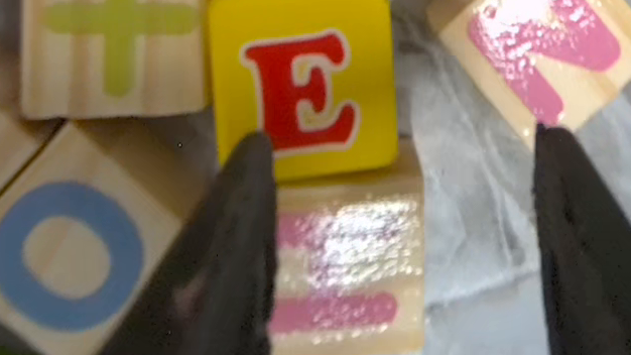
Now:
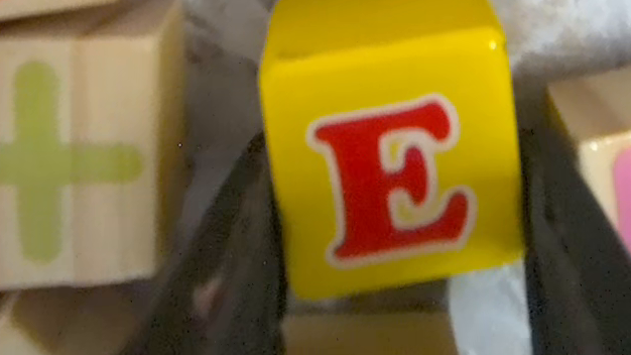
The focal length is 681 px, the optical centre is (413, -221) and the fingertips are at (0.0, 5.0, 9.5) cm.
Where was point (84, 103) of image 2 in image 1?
out of view
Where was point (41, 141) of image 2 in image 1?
[124, 1]
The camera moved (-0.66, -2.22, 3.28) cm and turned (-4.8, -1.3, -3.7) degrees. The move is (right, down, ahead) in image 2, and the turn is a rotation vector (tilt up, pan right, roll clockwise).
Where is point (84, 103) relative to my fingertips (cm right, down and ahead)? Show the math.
In image 1: out of view, so can't triangulate
Depth by eye ≈ 7.9 cm
Right of the camera ≈ -3.8 cm
Down from the camera ≈ 3.5 cm
Offset = (right, down, depth) - fingertips = (-3.8, 3.5, 7.9) - (0.0, 5.0, 9.5) = (-3.8, -1.5, -1.6) cm
Would the fingertips close on that exact spot? no
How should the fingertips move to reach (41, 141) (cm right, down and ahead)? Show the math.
In image 1: (124, 1)
Lens distortion: small
Without the rotation = (124, 1) rotated by (4.8, 1.3, 3.7) degrees = (137, -80)
Parallax in y = -80 - 141 = -221 px
Pixels from centre = -80 - (-221) = 141 px
Depth = (focal length * move down - pixels from centre * move ahead) / parallax = (681 * (-2.22) - 141 * 3.28) / (-221) = (-1511.82 - 462.48) / (-221) = -1974.3 / (-221) = 8.9 cm
Right of the camera ≈ -4.9 cm
Down from the camera ≈ 4.4 cm
Offset = (right, down, depth) - fingertips = (-4.9, 4.4, 8.9) - (0.0, 5.0, 9.5) = (-4.9, -0.6, -0.6) cm
Would the fingertips close on that exact spot? maybe
